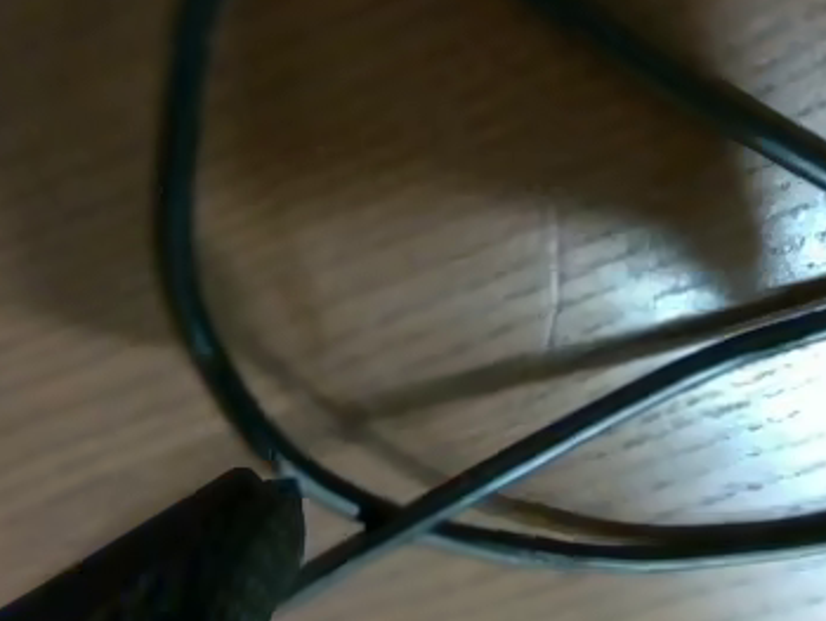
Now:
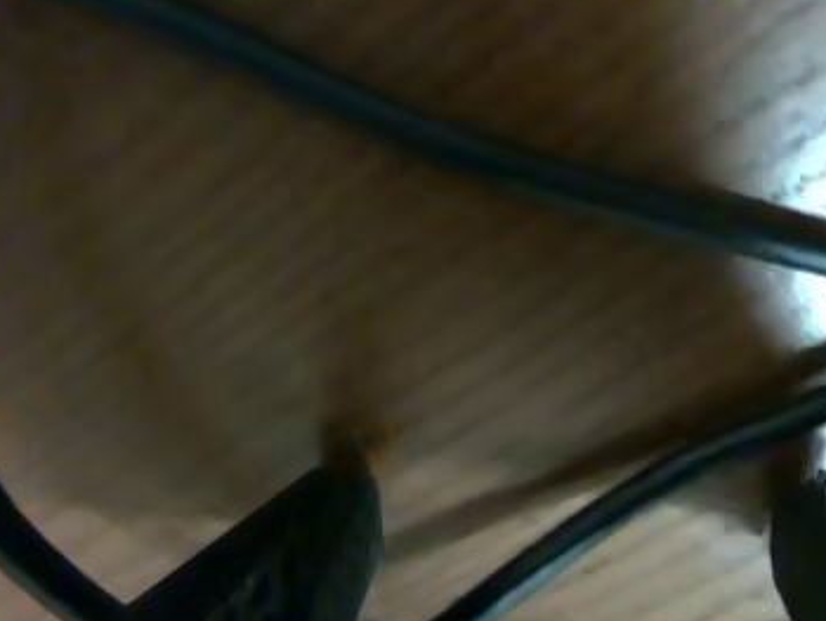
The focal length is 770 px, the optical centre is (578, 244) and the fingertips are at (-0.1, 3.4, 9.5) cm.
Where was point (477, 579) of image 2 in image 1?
[502, 444]
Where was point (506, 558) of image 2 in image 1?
[532, 428]
